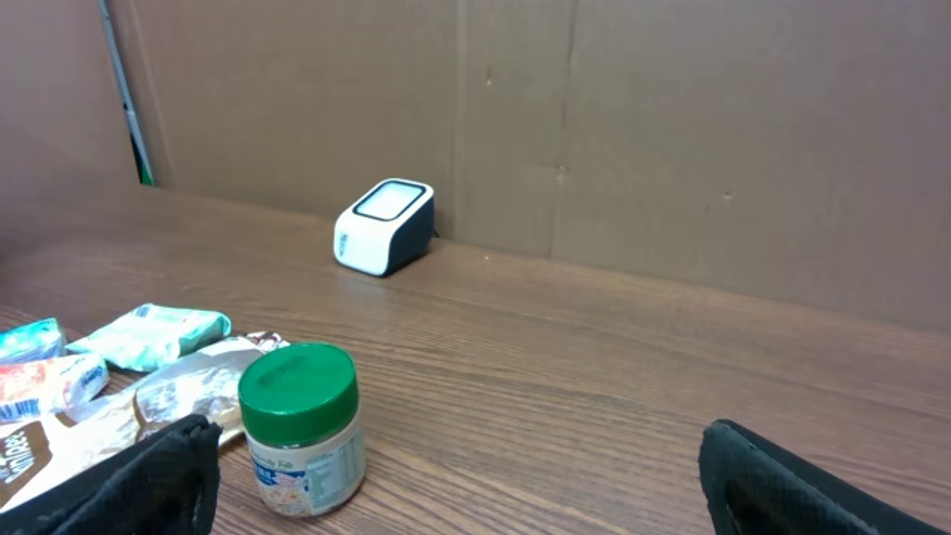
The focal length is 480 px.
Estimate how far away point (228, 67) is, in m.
0.792
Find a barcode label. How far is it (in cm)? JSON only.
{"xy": [21, 409], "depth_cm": 33.7}
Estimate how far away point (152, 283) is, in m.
0.559
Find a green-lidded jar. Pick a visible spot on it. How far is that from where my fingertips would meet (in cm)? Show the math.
Where the fingertips would meet: pixel (470, 442), depth ≈ 9.5 cm
Green-lidded jar: pixel (299, 393), depth ≈ 26.5 cm
Ahead = object depth − fingertip depth = 26.5 − 9.5 = 17.0 cm
Right of the fingertips ≈ -9.4 cm
Down from the fingertips ≈ 3.6 cm
Total distance = √(ahead² + right² + down²) = √(17.0² + (-9.4)² + 3.6²) = 19.8 cm
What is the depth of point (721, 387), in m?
0.406
